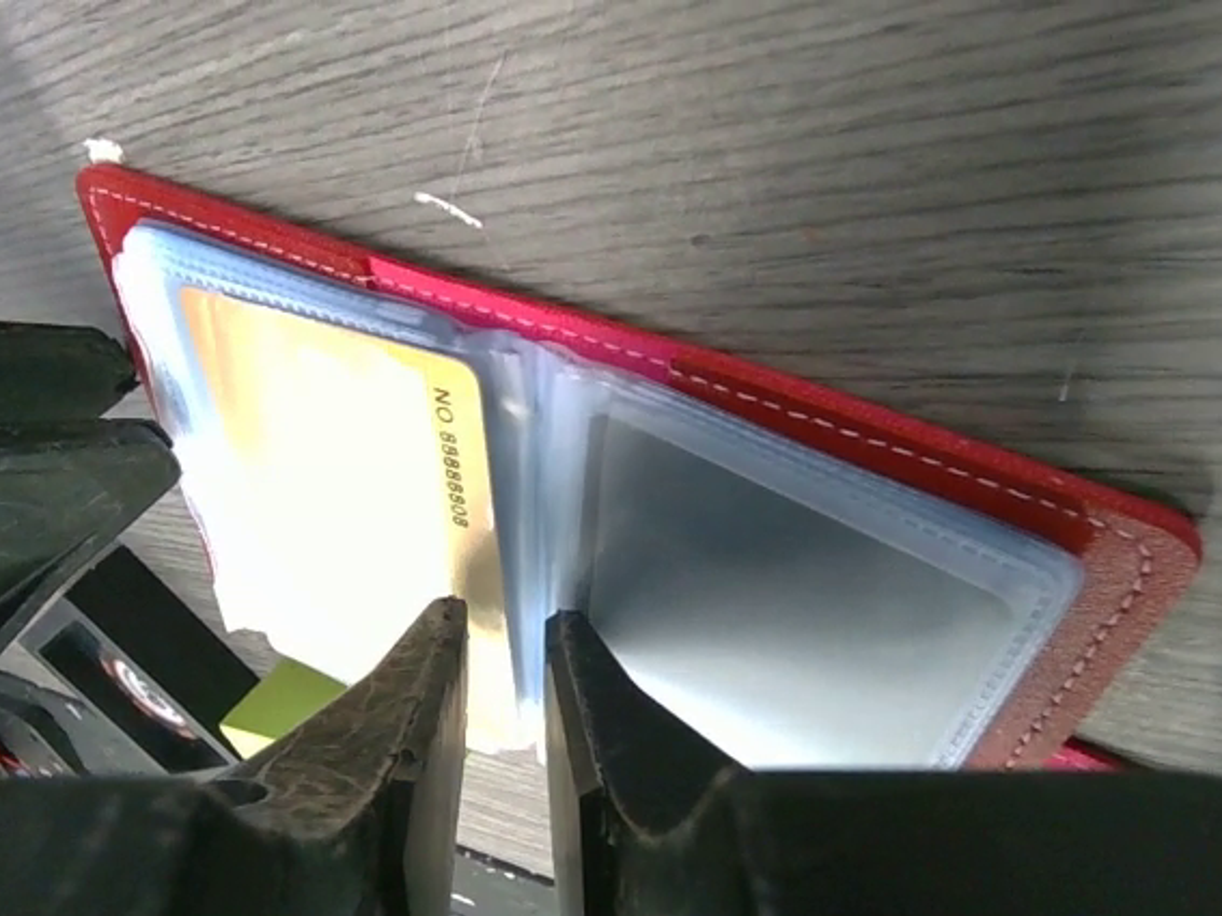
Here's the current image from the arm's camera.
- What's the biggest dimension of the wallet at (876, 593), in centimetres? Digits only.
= 15.1
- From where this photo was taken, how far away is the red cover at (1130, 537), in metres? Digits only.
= 0.095
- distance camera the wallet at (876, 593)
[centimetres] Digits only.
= 11.3
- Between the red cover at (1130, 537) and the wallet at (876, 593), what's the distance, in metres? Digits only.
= 0.028
